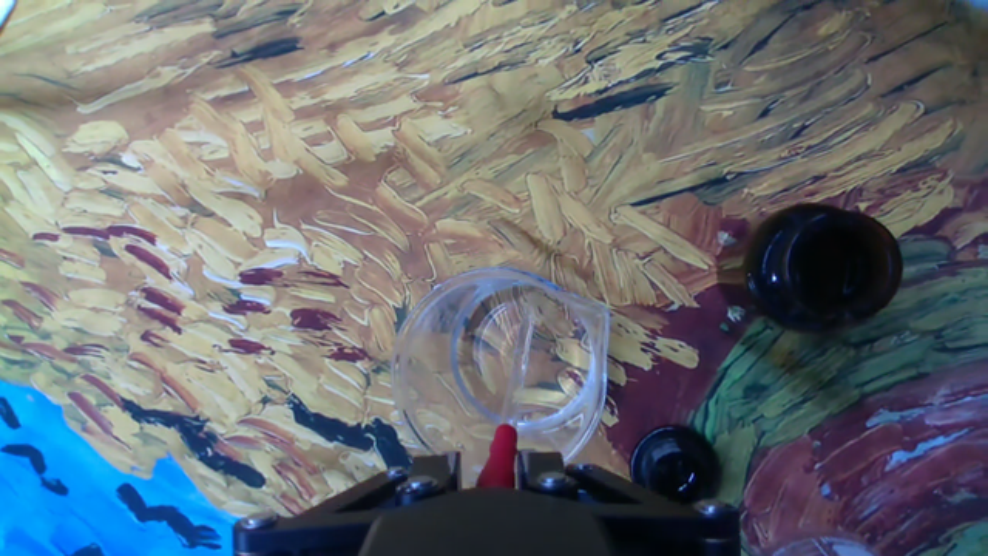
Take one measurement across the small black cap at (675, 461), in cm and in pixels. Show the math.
Physical size ≈ 4.4 cm
Endpoints: (637, 443), (718, 481)
Size in the image = √((718 - 637)² + (481 - 443)²) = 89 px
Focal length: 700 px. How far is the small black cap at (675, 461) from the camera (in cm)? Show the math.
Depth = focal length · physical size / size in the image = 700 · 4.4 / 89 = 34.6 cm
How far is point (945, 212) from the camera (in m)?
0.353
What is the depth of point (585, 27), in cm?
37.6
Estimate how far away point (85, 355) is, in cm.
40.9
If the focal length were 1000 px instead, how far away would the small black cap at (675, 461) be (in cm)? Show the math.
Depth = focal length · physical size / size in the image = 1000 · 4.4 / 89 = 49.4 cm
